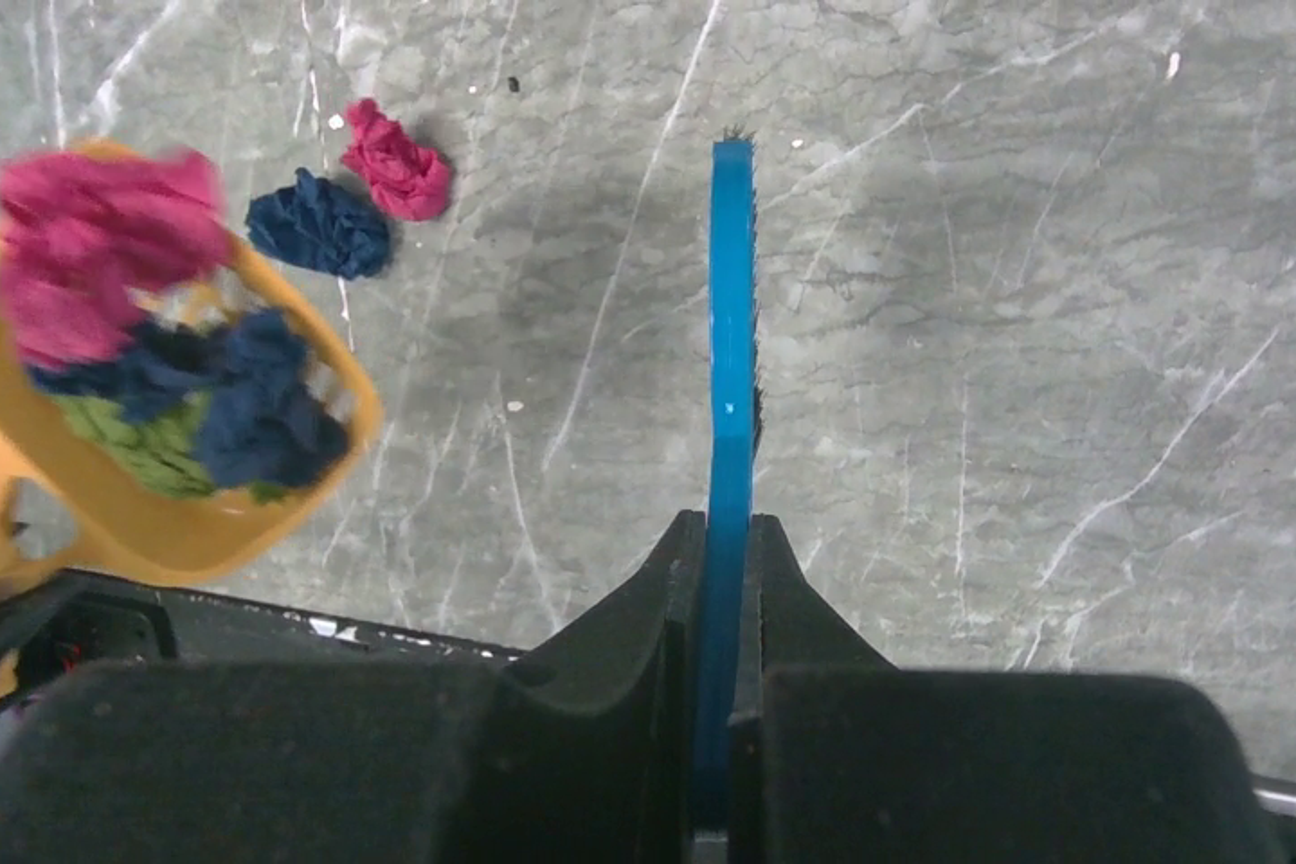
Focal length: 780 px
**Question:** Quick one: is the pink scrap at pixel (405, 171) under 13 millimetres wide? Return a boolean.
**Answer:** False

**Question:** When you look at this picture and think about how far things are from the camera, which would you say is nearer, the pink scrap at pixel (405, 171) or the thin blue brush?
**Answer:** The thin blue brush

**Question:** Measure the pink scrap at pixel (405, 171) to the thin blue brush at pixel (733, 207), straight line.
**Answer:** Roughly 221 millimetres

